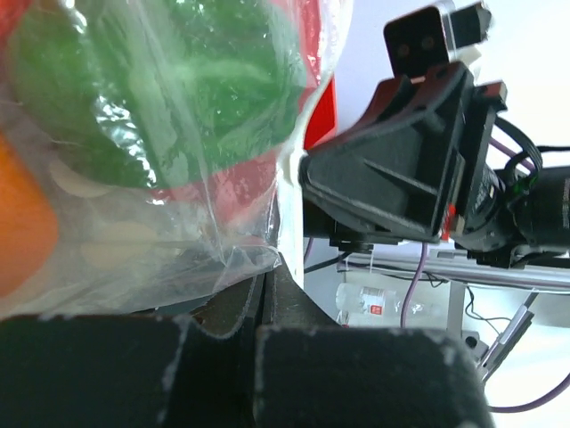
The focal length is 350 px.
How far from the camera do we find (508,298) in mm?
693

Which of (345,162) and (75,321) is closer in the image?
(75,321)

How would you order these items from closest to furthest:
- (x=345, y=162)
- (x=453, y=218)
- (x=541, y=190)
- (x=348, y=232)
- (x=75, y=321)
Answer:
(x=75, y=321), (x=345, y=162), (x=453, y=218), (x=541, y=190), (x=348, y=232)

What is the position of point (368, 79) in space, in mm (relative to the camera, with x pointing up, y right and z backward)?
(256, 159, -652)

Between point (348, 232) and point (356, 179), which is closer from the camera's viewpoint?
point (356, 179)

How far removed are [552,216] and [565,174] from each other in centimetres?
2.7

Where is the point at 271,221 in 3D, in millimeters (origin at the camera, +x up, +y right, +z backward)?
(-2, -5, -144)

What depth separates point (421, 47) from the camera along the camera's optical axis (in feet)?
0.77

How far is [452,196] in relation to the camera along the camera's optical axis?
0.605 ft

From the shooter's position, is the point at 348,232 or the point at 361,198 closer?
the point at 361,198

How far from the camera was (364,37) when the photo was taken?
0.62 meters

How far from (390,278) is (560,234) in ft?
1.89

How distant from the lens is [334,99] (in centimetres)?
44.0

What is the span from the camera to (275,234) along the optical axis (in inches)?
5.67

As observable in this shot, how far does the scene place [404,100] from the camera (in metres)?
0.21

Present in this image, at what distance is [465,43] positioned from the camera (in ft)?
0.73

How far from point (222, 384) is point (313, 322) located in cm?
3.0

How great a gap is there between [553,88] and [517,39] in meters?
0.10

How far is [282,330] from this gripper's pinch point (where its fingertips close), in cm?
11.7

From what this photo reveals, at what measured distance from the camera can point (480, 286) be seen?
0.68m

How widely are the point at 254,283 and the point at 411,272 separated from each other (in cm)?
69.7

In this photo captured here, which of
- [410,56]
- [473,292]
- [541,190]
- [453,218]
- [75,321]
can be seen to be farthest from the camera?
[473,292]

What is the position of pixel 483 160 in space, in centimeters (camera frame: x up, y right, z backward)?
(3.1, 11.1, -19.2)

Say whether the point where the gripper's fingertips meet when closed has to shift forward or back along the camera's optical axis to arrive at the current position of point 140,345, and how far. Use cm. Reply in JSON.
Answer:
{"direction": "back", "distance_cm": 11.8}

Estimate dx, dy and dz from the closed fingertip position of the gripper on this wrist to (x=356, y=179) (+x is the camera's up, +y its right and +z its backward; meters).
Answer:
(0.035, 0.040, -0.013)

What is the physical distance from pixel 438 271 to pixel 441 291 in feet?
0.20

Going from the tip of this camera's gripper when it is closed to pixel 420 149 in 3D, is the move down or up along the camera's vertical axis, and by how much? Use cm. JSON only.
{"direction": "up", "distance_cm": 5.4}
